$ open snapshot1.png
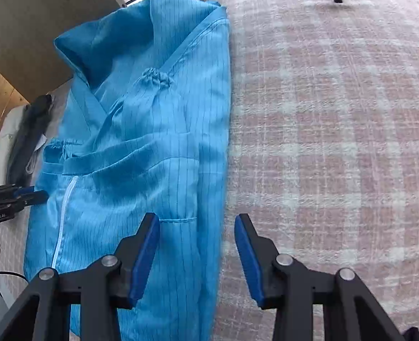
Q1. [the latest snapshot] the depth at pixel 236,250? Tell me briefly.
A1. The distance from the camera to pixel 236,250 is 157 millimeters.

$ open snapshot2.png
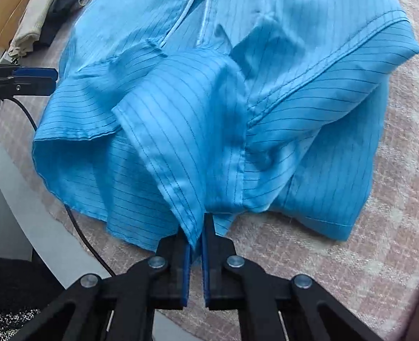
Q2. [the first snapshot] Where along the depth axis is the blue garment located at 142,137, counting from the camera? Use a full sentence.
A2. The camera's distance to the blue garment located at 142,137 comes out to 158 millimeters.

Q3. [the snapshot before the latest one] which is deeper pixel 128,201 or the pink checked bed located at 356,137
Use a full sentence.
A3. Between pixel 128,201 and the pink checked bed located at 356,137, the object deeper in the scene is pixel 128,201.

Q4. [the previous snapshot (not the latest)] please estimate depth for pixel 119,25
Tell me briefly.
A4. The z-distance from the camera to pixel 119,25 is 253 millimeters.

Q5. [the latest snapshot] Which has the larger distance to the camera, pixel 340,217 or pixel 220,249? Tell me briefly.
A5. For pixel 340,217 versus pixel 220,249, the deeper object is pixel 340,217.

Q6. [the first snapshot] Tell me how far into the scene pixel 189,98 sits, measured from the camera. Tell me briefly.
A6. The depth of pixel 189,98 is 180 millimeters.

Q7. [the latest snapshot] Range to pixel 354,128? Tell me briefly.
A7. Pixel 354,128 is at a depth of 109 millimeters.

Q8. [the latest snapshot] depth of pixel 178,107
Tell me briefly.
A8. Looking through the camera, pixel 178,107 is about 88 millimeters away.

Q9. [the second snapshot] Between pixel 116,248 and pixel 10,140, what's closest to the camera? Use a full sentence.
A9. Comparing pixel 116,248 with pixel 10,140, the nearer to the camera is pixel 116,248.

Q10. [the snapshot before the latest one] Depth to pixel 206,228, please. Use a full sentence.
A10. Relative to the camera, pixel 206,228 sits at a depth of 154 millimeters.

